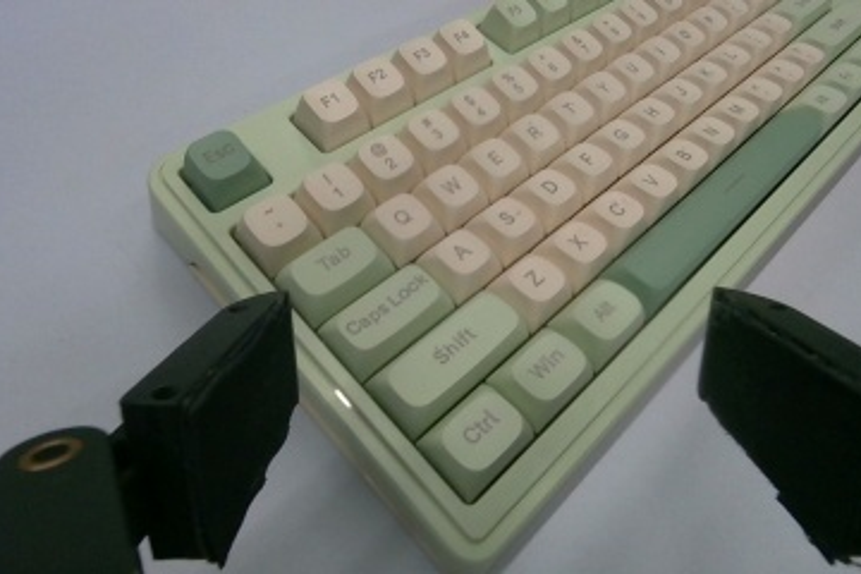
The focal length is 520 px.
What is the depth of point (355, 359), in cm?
12.3
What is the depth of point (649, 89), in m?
0.193
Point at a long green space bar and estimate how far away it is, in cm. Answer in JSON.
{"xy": [733, 180], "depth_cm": 16.8}
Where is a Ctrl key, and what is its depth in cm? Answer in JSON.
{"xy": [472, 434], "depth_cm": 11.5}
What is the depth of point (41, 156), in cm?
18.6
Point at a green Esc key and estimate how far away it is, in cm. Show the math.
Position in the image: (223, 163)
Endpoints: (197, 142), (243, 197)
Size in pixels = sqrt((243 - 197)**2 + (197 - 142)**2) = 72 px
Physical size ~ 1.9 cm
Depth = focal length * physical size / size in pixels = 520 * 1.9 / 72 = 13.7 cm
